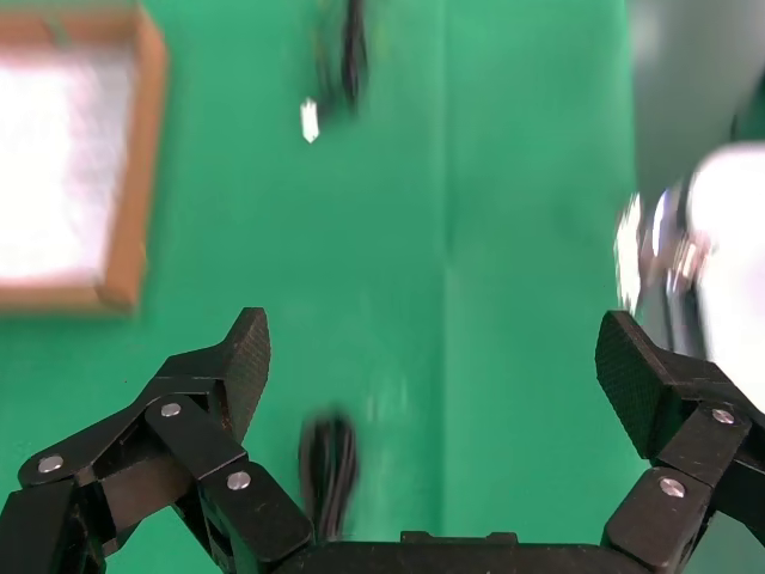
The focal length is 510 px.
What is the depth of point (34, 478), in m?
0.088
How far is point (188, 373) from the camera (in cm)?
12.0
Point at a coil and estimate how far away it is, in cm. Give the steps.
Pixel: (329, 469)
Edges: (299, 476), (356, 476)
Apparent size = 356 - 299 = 57 px
True size: about 4.0 cm
Distance = focal length * true size / apparent size = 510 * 4.0 / 57 = 35.8 cm
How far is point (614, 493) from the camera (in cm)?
33.6
